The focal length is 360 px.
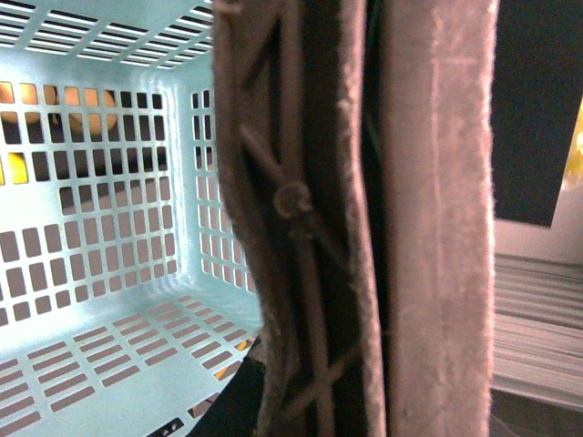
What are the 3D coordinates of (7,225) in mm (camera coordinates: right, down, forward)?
(-206, 1, 261)

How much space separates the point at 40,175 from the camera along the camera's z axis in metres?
0.27

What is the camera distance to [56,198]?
0.926 ft

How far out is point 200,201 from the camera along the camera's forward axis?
1.144ft

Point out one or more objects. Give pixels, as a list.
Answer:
- zip tie [294, 200]

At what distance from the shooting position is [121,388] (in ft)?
0.81

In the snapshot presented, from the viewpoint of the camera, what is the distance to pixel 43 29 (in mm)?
214

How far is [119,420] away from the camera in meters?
0.22

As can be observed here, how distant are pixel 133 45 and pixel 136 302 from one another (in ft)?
0.72

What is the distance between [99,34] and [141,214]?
0.512 ft

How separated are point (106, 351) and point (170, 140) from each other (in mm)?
189

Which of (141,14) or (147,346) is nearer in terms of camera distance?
(141,14)

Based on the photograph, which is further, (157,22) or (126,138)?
(126,138)

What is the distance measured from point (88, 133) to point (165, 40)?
10.1 centimetres

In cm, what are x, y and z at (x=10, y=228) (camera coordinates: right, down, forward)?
(-20.6, 0.4, 26.4)

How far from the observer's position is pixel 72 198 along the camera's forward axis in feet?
0.95

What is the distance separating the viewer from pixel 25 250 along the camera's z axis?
274 mm
